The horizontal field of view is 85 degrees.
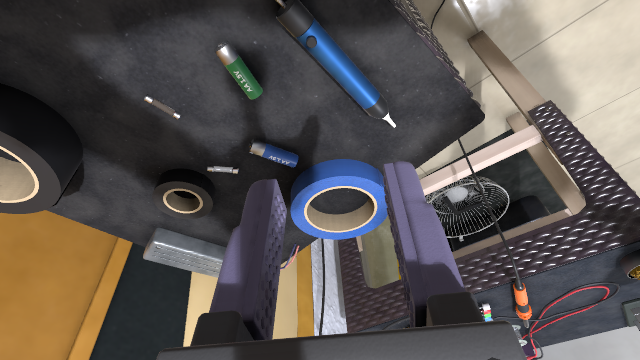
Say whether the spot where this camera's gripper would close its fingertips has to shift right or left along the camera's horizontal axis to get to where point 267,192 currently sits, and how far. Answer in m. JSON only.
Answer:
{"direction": "left", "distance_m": 0.023}

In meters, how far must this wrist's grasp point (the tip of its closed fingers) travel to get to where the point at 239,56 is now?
0.19

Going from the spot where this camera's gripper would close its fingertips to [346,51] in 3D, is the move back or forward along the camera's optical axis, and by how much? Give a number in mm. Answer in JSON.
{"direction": "forward", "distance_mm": 155}

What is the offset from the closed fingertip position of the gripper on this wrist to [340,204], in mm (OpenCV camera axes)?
(20, 27, 294)

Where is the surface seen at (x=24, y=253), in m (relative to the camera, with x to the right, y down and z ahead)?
(-0.351, 0.087, 0.417)

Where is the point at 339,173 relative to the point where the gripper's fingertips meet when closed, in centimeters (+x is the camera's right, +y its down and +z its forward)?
(1.5, -0.9, 22.5)

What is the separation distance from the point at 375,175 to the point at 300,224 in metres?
0.10

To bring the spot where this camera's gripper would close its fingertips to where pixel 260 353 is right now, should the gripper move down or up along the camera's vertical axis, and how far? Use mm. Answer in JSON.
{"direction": "down", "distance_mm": 30}

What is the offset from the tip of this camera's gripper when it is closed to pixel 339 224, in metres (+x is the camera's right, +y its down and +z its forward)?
(0.019, 0.051, 0.297)

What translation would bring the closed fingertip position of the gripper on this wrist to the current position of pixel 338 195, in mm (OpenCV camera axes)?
(17, 15, 282)

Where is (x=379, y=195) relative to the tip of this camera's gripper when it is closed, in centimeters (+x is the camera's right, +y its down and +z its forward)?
(6.0, 1.4, 24.7)

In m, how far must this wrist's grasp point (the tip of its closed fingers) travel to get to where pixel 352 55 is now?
0.19

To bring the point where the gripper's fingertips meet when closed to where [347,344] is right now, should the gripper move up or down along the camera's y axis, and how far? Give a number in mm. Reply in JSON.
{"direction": "down", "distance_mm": 28}

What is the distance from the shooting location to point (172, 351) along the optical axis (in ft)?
0.23

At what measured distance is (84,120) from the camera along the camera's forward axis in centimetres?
31.9

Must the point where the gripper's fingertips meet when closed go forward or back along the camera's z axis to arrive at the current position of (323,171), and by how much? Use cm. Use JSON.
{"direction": "forward", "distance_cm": 23.2}

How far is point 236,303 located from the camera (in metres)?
0.09

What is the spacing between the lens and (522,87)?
81.7cm

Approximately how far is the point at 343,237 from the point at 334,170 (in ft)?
0.36

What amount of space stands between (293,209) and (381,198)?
0.10 m
